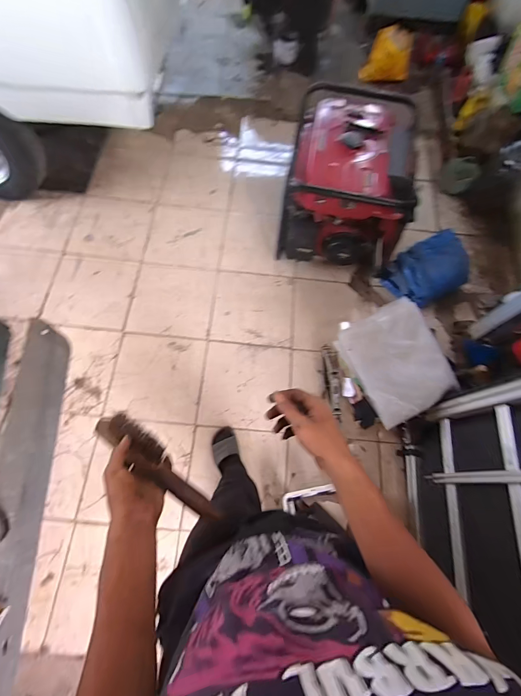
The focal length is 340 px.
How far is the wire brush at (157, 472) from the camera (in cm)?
51.6
